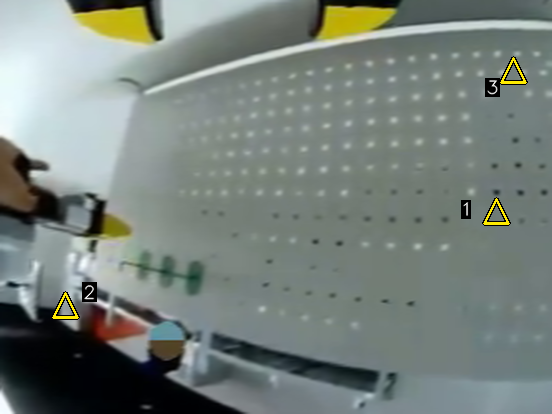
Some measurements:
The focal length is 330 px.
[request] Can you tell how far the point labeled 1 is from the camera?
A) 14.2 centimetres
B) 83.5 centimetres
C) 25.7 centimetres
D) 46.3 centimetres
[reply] C) 25.7 centimetres
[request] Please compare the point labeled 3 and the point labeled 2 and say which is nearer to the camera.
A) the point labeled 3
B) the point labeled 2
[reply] A) the point labeled 3
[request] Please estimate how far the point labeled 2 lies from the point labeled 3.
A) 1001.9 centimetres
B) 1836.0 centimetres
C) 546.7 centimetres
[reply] C) 546.7 centimetres
